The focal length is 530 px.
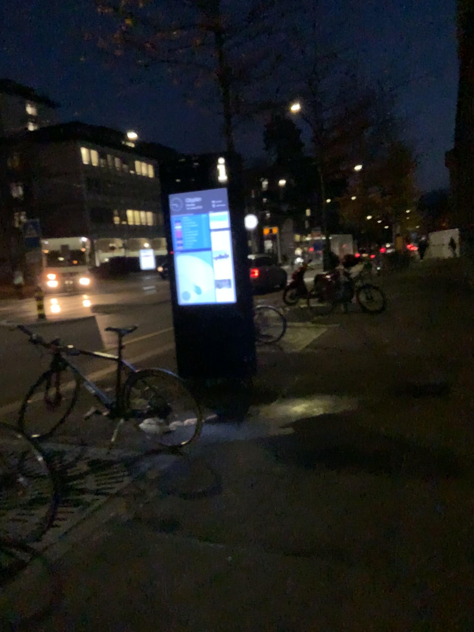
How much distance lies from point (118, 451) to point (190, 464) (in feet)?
2.08

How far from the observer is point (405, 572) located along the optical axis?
2.40 meters

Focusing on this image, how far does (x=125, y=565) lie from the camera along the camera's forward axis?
8.40 ft

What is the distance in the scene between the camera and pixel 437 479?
11.0 ft

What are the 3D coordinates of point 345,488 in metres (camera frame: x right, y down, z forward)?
(0.68, 1.11, 3.26)

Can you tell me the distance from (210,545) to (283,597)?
1.78ft

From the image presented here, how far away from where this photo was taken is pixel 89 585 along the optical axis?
2.43 m

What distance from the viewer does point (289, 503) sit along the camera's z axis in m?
3.11

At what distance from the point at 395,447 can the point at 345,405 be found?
1068 millimetres

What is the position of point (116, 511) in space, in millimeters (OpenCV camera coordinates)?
(-705, 1188, 3115)

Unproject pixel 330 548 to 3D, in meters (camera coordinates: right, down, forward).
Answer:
(0.47, 1.18, 2.62)

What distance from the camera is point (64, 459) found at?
154 inches

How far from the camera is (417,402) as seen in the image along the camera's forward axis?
488 cm

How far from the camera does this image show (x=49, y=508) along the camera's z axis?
10.4 feet

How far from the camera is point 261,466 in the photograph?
3658 millimetres
